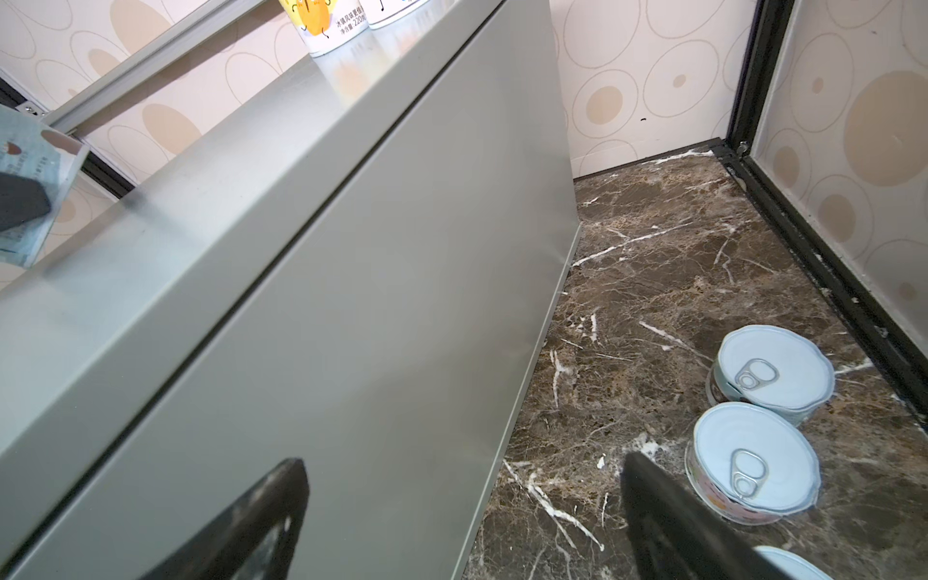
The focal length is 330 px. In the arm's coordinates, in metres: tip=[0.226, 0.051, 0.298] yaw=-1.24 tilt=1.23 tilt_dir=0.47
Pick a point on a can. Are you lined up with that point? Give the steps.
Can: at (771, 369)
Spot straight below the gripper: (577, 558)
Gap right in the picture: about 0.196 m
Gap up in the picture: about 0.108 m
Picture right, in the arm's axes = (cos(yaw), sin(yaw)) = (cos(-1.24), sin(-1.24)) = (0.325, -0.946)
Picture up, in the arm's axes = (-sin(yaw), cos(yaw)) = (0.946, 0.325)
Move = gap right * picture right + gap up * picture up = 0.196 * (0.325, -0.946) + 0.108 * (0.946, 0.325) = (0.166, -0.150) m
Target = tip + move = (0.226, 0.051) + (0.166, -0.150) = (0.392, -0.099) m
Distance to move = sqrt(0.166^2 + (-0.150)^2) = 0.224 m
Lined up (within 0.02 m)? 0.224 >= 0.02, so no
